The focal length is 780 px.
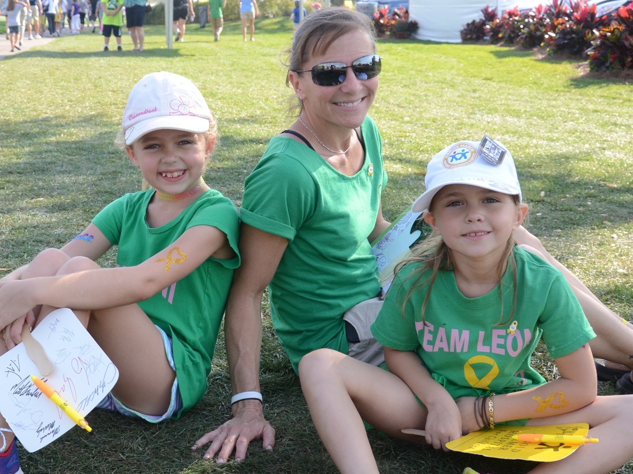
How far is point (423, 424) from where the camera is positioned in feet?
7.67

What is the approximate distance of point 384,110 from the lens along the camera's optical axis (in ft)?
32.0

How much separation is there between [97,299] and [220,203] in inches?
19.9

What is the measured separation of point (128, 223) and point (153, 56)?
15.6 m

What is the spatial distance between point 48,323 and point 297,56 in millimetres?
1195

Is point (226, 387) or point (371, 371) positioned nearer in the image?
point (371, 371)

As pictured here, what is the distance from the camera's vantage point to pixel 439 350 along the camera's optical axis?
7.52ft

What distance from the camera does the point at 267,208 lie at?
237 centimetres

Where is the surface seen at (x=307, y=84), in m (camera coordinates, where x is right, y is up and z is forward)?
(-0.03, 0.51, 2.59)

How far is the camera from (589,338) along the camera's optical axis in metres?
2.19

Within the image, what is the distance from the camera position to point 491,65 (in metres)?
15.3

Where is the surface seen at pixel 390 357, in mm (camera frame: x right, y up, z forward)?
(220, -362, 2357)

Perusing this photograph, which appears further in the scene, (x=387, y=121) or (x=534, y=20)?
(x=534, y=20)

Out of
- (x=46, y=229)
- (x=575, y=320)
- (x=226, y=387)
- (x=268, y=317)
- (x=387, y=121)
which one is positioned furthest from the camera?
(x=387, y=121)

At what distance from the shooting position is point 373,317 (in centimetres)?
258

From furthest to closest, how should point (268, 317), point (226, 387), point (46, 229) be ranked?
point (46, 229) → point (268, 317) → point (226, 387)

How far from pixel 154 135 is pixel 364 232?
790mm

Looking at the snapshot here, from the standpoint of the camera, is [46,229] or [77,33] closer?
[46,229]

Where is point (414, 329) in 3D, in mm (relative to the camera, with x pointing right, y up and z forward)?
(285, -274, 2320)

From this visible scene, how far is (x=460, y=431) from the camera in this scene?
7.33 ft

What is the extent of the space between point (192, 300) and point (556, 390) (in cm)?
112

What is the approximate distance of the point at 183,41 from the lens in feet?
76.1

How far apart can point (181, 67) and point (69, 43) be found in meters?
11.1
